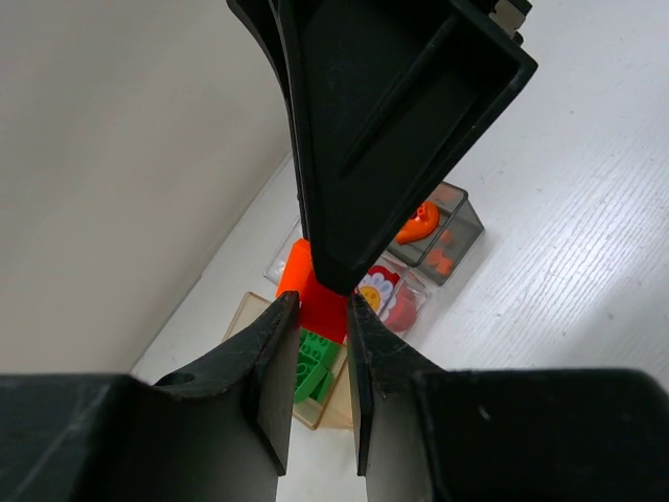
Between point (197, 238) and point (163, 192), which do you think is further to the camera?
point (197, 238)

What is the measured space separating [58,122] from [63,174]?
5.9 centimetres

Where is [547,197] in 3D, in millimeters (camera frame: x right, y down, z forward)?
(192, -55, 372)

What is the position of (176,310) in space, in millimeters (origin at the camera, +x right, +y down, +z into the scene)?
(-254, 84, 642)

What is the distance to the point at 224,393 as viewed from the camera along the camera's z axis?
62 millimetres

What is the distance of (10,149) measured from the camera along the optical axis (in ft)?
1.420

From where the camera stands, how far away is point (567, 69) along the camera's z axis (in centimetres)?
41.3

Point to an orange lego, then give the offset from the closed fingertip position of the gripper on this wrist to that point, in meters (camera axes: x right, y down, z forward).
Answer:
[296, 270], offset (-0.009, -0.011, 0.000)

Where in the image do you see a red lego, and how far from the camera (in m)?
[326, 310], 0.150 m

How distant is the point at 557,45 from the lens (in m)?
0.432

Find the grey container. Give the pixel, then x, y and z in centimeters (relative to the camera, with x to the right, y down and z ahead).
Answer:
(467, 225), at (11.9, -2.9, 37.2)

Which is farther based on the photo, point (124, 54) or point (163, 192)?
point (163, 192)

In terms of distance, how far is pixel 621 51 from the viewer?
0.388 metres

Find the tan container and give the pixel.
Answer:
(329, 403)

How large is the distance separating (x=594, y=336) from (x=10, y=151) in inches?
23.09

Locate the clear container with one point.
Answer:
[410, 313]

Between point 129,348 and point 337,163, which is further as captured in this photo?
point 129,348

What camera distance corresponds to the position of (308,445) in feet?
1.336

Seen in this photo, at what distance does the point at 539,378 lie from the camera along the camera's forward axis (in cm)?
3.3

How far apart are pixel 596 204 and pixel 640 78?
130mm

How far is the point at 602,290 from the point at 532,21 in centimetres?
32.9

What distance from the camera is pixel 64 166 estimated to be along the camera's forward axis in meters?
0.470
